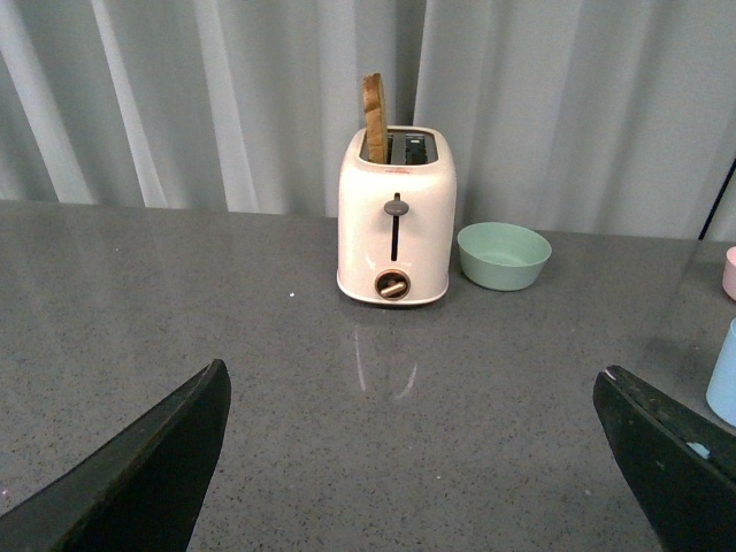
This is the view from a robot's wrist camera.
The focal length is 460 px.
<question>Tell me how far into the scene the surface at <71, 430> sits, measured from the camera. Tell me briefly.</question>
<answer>The surface at <71, 430> sits 0.392 meters from the camera.</answer>
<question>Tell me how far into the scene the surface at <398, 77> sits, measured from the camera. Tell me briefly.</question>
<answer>The surface at <398, 77> sits 0.648 meters from the camera.</answer>
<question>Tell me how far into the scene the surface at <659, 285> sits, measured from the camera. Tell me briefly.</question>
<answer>The surface at <659, 285> sits 0.606 meters from the camera.</answer>
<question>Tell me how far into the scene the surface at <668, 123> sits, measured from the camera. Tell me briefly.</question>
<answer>The surface at <668, 123> sits 0.643 meters from the camera.</answer>
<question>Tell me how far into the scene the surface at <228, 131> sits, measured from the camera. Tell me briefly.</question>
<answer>The surface at <228, 131> sits 0.703 meters from the camera.</answer>
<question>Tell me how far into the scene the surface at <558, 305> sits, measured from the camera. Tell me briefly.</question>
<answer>The surface at <558, 305> sits 0.563 meters from the camera.</answer>
